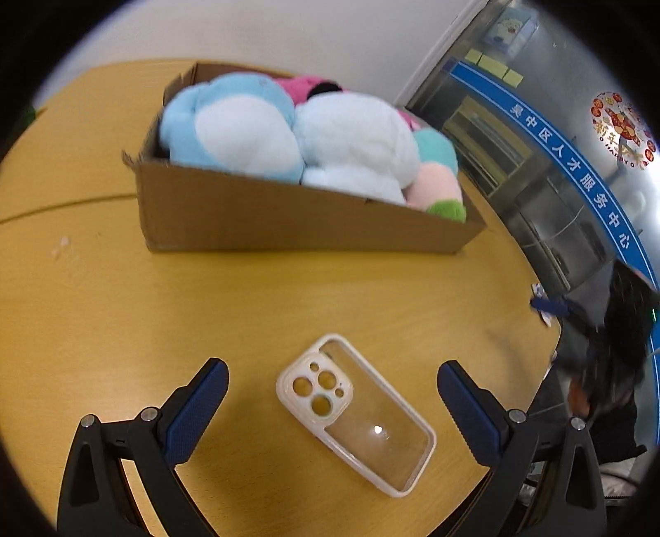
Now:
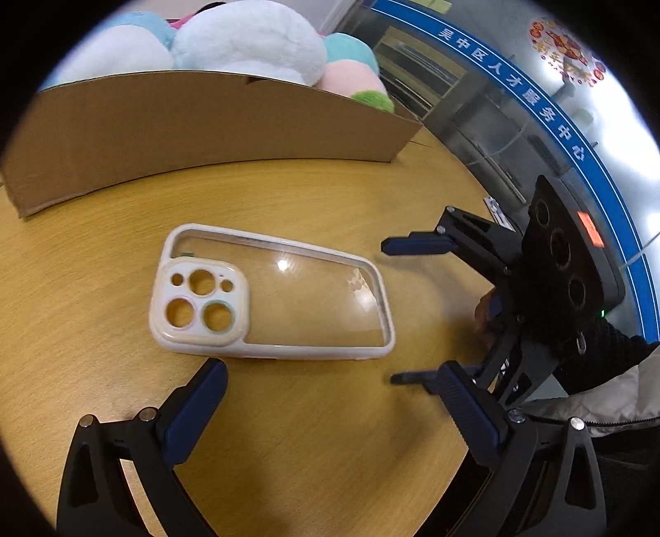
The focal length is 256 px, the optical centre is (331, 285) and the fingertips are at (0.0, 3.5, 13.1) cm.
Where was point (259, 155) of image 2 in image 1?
[355, 246]
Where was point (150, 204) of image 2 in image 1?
[273, 277]
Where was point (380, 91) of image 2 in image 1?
[457, 199]
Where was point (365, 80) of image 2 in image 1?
[446, 187]
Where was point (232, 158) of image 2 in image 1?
[336, 246]
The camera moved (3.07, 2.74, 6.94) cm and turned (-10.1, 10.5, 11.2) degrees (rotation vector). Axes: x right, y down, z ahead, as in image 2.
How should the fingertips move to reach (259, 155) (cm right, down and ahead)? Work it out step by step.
Match in image 1: (355, 246)
Lens distortion: too large to triangulate
Depth ≈ 17.7 cm
Right of the camera ≈ -5.7 cm
Down from the camera ≈ -10.3 cm
Offset = (right, down, depth) - fingertips = (-5.7, -10.3, 17.7) - (0.0, 3.5, 13.1) = (-5.7, -13.8, 4.6) cm
Between the fingers? no
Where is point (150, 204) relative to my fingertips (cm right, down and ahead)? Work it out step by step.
Match in image 1: (273, 277)
Lens distortion: too large to triangulate
Depth ≈ 12.0 cm
Right of the camera ≈ -10.9 cm
Down from the camera ≈ -4.9 cm
Offset = (right, down, depth) - fingertips = (-10.9, -4.9, 12.0) - (0.0, 3.5, 13.1) = (-10.9, -8.4, -1.1) cm
Between the fingers? no
